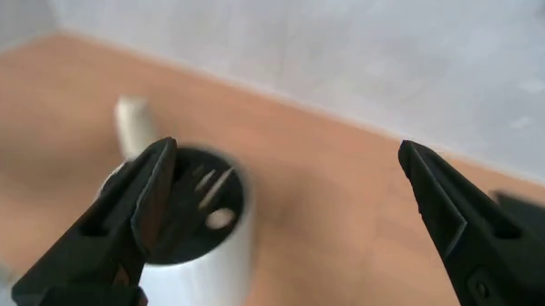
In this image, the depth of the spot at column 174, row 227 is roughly 273 mm.
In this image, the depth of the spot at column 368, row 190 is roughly 602 mm.
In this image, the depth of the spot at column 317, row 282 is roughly 450 mm.
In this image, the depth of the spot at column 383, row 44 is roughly 616 mm.
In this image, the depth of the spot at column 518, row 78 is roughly 561 mm.
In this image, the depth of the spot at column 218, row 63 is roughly 821 mm.
